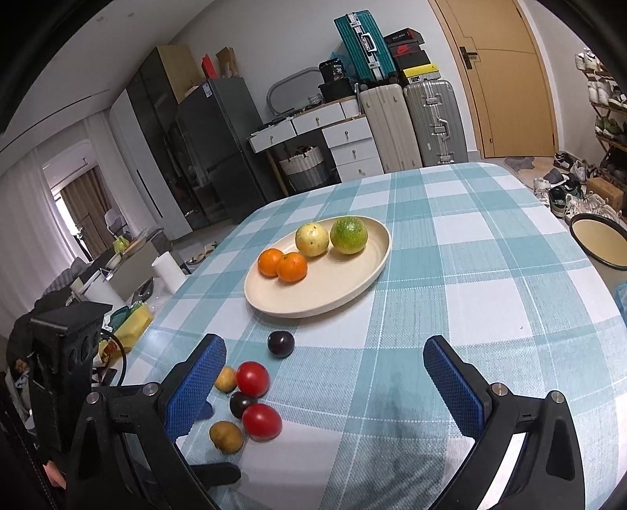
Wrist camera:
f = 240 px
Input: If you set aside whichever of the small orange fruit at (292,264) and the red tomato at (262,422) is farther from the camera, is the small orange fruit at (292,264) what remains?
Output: no
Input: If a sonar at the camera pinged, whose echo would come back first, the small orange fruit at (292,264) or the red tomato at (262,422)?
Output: the red tomato
